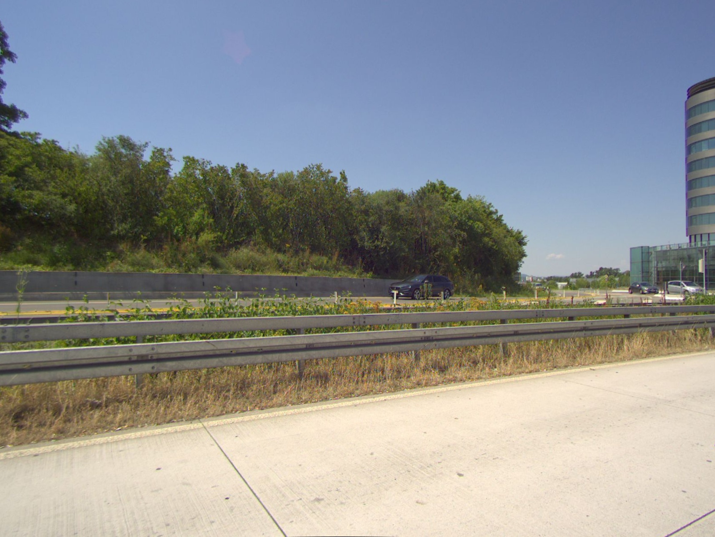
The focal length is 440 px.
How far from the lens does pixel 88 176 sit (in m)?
20.2

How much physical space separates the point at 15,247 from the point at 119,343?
1596cm

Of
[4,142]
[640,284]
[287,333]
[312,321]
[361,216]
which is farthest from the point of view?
[640,284]

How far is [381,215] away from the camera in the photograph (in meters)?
35.1

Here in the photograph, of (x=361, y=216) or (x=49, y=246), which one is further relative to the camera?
(x=361, y=216)

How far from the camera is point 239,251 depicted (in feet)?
75.0

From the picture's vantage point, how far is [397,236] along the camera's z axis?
107ft

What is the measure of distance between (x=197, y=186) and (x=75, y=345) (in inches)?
778

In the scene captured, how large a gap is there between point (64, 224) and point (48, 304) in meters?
7.23

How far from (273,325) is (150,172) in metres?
20.2

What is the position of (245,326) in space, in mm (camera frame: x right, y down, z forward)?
(-1417, 698, 5507)

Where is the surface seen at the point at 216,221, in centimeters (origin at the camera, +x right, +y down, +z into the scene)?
(-756, -241, 2342)

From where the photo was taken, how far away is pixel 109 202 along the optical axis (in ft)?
67.5

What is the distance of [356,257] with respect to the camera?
28848mm

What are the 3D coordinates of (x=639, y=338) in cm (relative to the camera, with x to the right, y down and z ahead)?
(599, 143, 954)

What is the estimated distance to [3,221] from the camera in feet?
59.0

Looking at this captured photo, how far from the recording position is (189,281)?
65.2 feet

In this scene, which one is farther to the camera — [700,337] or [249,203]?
[249,203]

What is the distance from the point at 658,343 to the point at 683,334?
42.9 inches

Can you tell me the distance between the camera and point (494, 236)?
148 ft

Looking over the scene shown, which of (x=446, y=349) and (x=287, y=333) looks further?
(x=446, y=349)

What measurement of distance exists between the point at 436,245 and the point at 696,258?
84.5 ft

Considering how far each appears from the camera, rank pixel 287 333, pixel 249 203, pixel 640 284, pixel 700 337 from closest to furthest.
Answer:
pixel 287 333 < pixel 700 337 < pixel 249 203 < pixel 640 284
